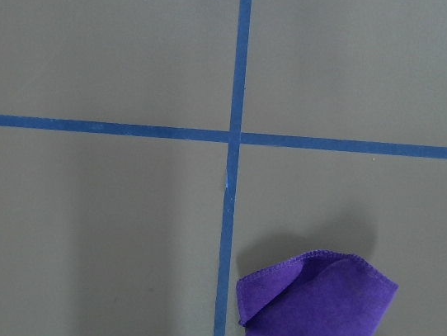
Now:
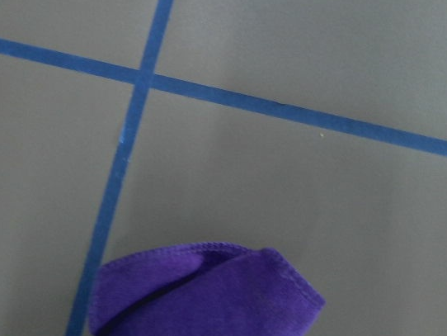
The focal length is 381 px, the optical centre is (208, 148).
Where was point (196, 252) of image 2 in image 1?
[300, 260]
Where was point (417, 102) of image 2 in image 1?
[443, 122]
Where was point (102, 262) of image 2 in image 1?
[229, 274]
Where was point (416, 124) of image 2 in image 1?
[444, 139]
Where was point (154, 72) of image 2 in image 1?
[241, 131]
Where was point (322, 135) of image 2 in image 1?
[374, 159]
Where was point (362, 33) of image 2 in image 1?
[395, 74]
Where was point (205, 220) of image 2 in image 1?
[297, 233]
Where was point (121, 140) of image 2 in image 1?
[227, 186]
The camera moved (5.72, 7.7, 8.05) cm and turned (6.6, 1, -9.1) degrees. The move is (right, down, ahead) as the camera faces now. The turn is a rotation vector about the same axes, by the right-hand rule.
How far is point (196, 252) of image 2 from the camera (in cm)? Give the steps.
Match in image 1: (300, 260)
Lens distortion: small
Without the rotation = (300, 260) rotated by (-6.6, -1, 9.1) degrees = (274, 322)
Parallax in x = 274 − 196 = 78 px
Pixels from centre = 274 − 208 = 66 px
Depth = (focal length × move right − pixels from centre × move ahead) ÷ parallax = (381 × 5.72 − 66 × 8.05) ÷ 78 = (2179.32 − 531.3) ÷ 78 = 1648.02 ÷ 78 = 21.1 cm
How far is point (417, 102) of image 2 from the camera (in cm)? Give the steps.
Match in image 1: (443, 122)
Lens distortion: small
Without the rotation = (443, 122) rotated by (-6.6, -1, 9.1) degrees = (433, 203)
Parallax in y = 203 − 102 = 101 px
Pixels from centre = 203 − 148 = 55 px
Depth = (focal length × move down − pixels from centre × move ahead) ÷ parallax = (381 × 7.7 − 55 × 8.05) ÷ 101 = (2933.7 − 442.75) ÷ 101 = 2490.95 ÷ 101 = 24.7 cm
